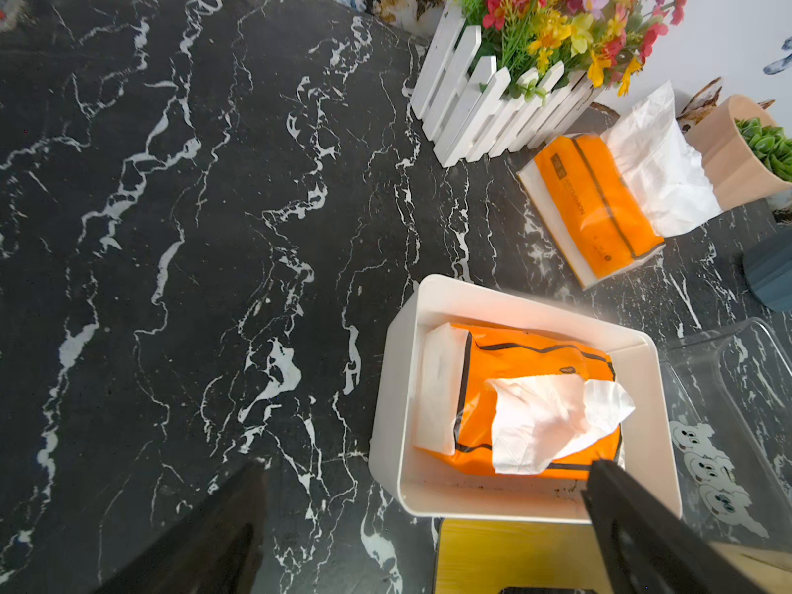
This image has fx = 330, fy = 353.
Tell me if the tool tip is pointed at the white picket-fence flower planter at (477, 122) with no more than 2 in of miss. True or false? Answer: false
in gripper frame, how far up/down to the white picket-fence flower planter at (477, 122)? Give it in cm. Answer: 7.9 cm up
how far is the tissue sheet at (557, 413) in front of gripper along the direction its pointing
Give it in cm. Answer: about 10.8 cm
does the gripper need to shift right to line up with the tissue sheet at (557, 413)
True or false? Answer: true
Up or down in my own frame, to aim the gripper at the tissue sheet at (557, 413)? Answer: down
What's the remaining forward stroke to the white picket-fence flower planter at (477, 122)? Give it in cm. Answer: about 29.6 cm
